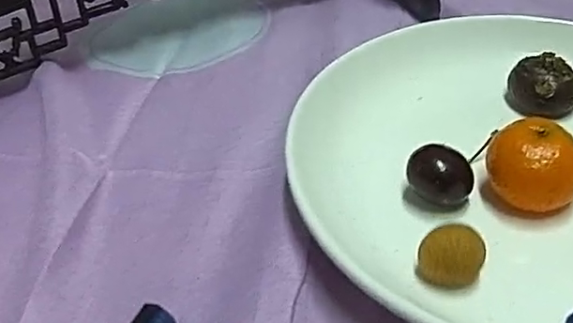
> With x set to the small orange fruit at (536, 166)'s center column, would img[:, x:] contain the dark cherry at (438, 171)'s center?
no
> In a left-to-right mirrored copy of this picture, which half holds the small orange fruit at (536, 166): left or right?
left
